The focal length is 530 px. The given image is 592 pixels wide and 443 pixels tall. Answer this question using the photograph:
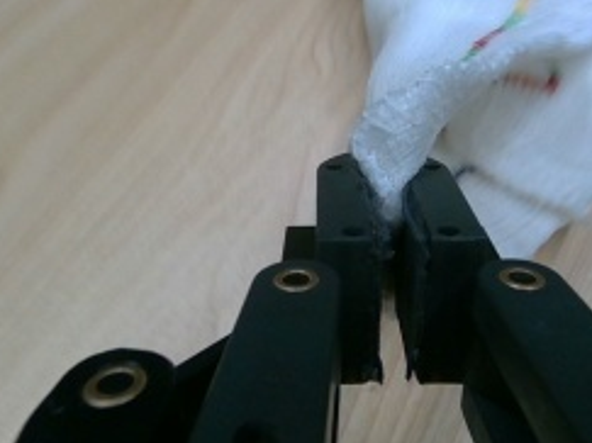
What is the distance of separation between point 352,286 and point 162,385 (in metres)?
0.04

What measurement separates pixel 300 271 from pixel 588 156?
9.4 centimetres

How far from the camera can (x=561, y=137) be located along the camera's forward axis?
13.2 cm

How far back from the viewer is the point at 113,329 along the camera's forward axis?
164 mm

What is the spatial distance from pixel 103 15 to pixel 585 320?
0.773ft

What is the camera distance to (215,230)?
17.5 cm

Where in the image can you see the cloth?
(507,54)

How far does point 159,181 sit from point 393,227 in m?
0.11

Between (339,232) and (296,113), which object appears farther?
(296,113)

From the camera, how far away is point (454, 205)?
93 mm

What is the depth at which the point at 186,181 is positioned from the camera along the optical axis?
0.19m

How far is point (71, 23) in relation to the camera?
0.785 ft

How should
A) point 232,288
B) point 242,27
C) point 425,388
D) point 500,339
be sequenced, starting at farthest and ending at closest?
1. point 242,27
2. point 232,288
3. point 425,388
4. point 500,339

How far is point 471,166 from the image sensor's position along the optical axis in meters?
0.15

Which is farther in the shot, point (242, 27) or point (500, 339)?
point (242, 27)

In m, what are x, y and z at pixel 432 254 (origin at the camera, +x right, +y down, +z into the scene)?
(0.022, 0.005, 0.083)

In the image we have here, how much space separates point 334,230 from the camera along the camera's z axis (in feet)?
0.29

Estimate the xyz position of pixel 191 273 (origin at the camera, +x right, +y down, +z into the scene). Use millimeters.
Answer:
(-32, 16, 169)
